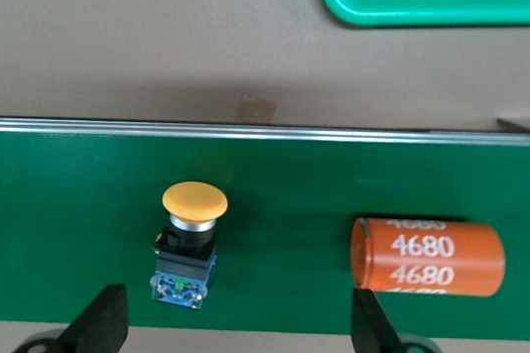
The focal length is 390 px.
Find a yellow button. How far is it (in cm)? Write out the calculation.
Position in the image: (197, 202)
Opposite edges: (163, 202), (226, 202)
Span in the image = 226 - 163 = 63 px
Actual span ≈ 3.7 cm
Distance = focal length · actual span / span in the image = 390 · 3.7 / 63 = 22.9 cm
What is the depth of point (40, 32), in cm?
28.9
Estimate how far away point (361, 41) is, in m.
0.284
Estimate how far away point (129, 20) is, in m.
0.285
